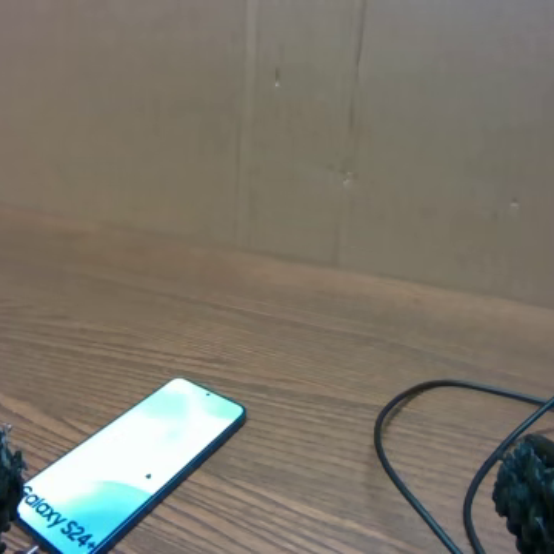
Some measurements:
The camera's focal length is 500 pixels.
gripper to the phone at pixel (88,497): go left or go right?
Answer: left
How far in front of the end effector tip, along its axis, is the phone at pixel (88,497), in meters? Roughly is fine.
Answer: ~0.15m
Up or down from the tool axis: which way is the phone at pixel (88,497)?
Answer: down
